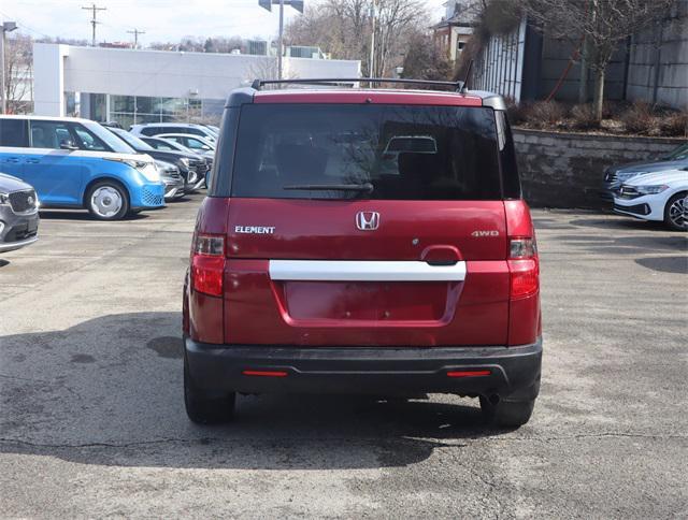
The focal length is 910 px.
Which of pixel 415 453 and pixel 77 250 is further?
pixel 77 250

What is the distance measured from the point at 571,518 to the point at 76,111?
5583 centimetres

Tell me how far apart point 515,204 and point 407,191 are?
58 cm

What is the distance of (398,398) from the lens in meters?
6.14

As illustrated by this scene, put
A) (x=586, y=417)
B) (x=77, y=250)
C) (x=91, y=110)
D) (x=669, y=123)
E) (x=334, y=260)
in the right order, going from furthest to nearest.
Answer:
(x=91, y=110) → (x=669, y=123) → (x=77, y=250) → (x=586, y=417) → (x=334, y=260)

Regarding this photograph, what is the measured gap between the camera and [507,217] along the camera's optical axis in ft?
15.5

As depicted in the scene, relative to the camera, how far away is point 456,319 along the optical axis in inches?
184

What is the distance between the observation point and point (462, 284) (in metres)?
4.67

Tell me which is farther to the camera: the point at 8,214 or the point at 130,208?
the point at 130,208

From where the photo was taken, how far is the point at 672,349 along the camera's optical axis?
753 cm

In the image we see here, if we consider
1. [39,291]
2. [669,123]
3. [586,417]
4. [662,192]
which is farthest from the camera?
[669,123]

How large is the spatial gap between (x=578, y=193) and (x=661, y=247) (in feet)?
25.6

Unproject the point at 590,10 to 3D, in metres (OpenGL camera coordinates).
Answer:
(5.95, 6.03, -21.88)

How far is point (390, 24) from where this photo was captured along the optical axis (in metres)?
74.2

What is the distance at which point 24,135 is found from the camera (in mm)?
16703

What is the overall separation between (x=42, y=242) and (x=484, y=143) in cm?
1018

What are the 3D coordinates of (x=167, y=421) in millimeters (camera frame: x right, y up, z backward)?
(-1076, -984, -5520)

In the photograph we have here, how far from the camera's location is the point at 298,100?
4816 mm

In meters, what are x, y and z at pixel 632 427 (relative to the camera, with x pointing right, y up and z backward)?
(1.77, -1.03, -5.57)

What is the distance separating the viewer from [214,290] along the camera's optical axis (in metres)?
4.70

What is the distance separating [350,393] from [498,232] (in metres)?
1.14

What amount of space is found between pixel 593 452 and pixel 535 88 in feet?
78.1

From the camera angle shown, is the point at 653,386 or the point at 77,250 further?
the point at 77,250
